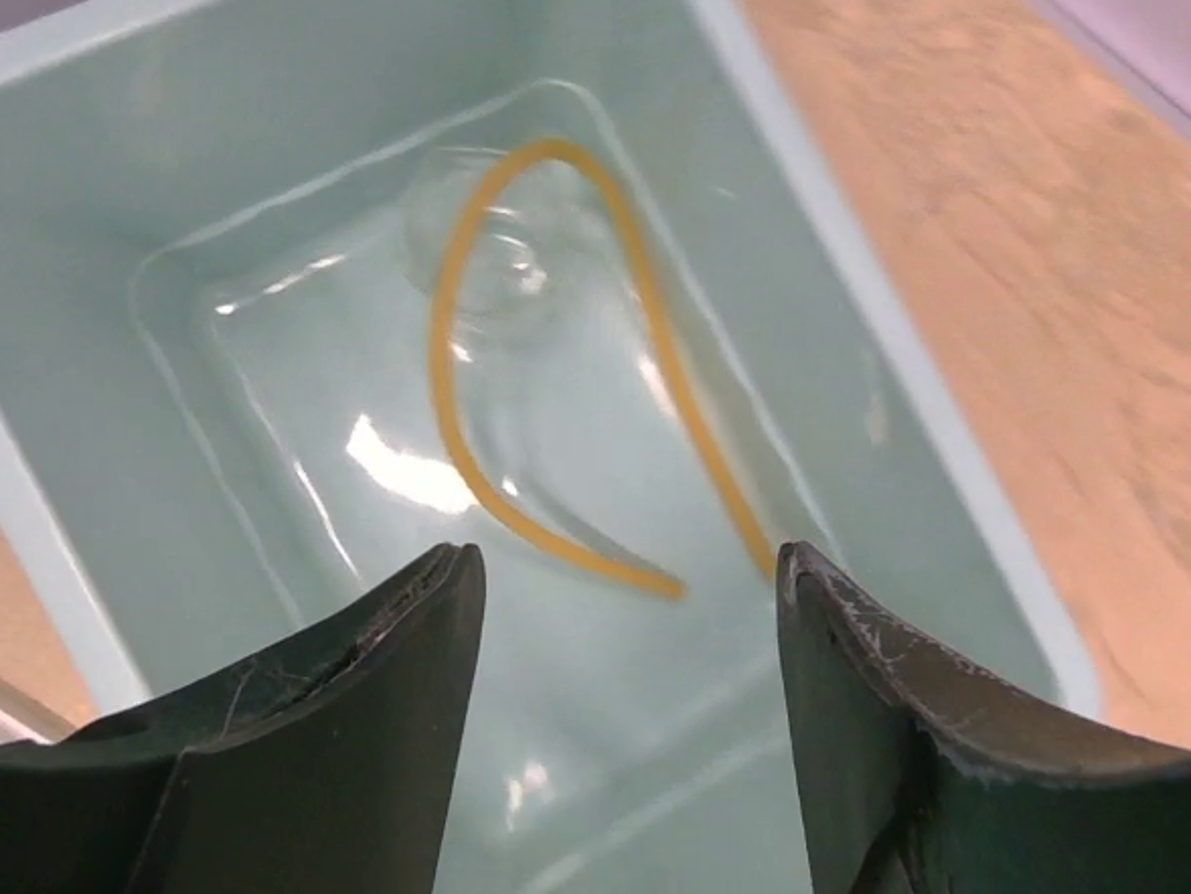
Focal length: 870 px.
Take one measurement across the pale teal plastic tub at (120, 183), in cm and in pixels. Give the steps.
Actual size ≈ 21.1 cm
Opposite edges: (66, 639), (848, 212)
Apparent size = √((848 − 66)² + (639 − 212)²) = 891 px
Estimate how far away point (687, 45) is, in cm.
24.0
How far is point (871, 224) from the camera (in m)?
0.389
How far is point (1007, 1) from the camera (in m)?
0.412
